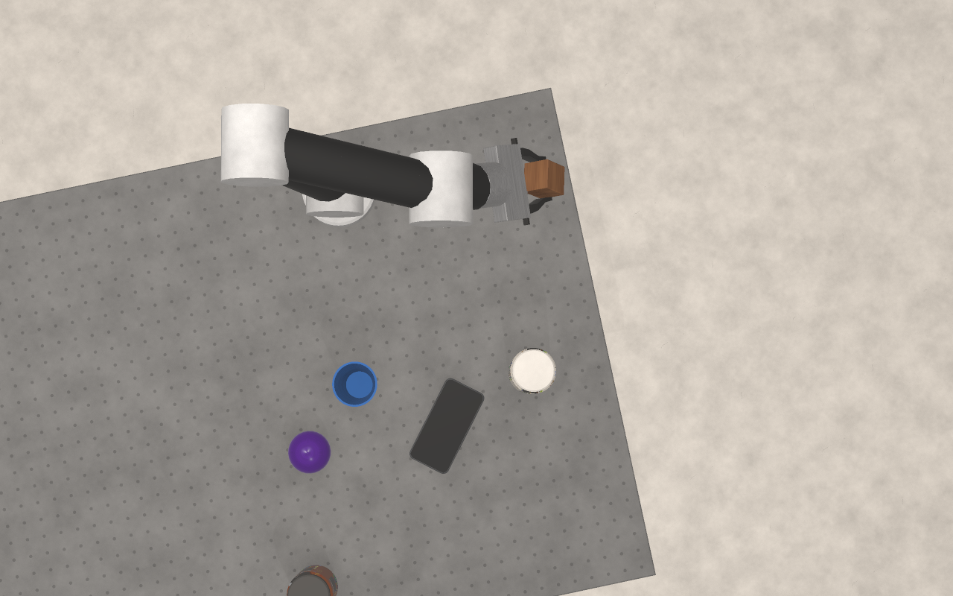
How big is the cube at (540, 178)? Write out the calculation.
Real size ~ 5.9 cm
Edge pixels: (525, 178), (563, 178)
Size in pixels = 563 - 525 = 38 px
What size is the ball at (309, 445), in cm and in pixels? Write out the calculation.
Real size ~ 6.6 cm
Edge pixels: (309, 430), (309, 473)
Size in pixels = 473 - 430 = 43 px
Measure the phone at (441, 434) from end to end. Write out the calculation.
Real size ~ 14.1 cm
Edge pixels: (426, 465), (466, 386)
Size in pixels = sqrt((466 - 426)**2 + (465 - 386)**2) = 89 px
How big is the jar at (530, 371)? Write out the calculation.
Real size ~ 7.0 cm
Edge pixels: (508, 371), (555, 371)
Size in pixels = 555 - 508 = 47 px
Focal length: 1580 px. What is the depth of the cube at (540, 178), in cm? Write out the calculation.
Distance = focal length * real size / size in pixels = 1580 * 5.9 / 38 = 245.3 cm
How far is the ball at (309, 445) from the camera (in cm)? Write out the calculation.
Distance = focal length * real size / size in pixels = 1580 * 6.6 / 43 = 242.5 cm
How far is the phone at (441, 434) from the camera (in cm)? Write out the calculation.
Distance = focal length * real size / size in pixels = 1580 * 14.1 / 89 = 250.3 cm
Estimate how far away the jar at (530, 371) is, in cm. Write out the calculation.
Distance = focal length * real size / size in pixels = 1580 * 7.0 / 47 = 235.3 cm
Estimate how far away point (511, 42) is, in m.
3.290
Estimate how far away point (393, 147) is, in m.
2.549
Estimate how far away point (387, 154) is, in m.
2.149
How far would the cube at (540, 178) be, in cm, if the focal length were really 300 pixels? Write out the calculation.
Distance = focal length * real size / size in pixels = 300 * 5.9 / 38 = 46.6 cm
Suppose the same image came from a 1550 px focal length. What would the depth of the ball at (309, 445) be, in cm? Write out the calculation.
Distance = focal length * real size / size in pixels = 1550 * 6.6 / 43 = 237.9 cm
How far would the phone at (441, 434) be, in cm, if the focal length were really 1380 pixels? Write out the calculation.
Distance = focal length * real size / size in pixels = 1380 * 14.1 / 89 = 218.6 cm
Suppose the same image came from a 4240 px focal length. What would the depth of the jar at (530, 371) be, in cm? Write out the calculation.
Distance = focal length * real size / size in pixels = 4240 * 7.0 / 47 = 631.5 cm
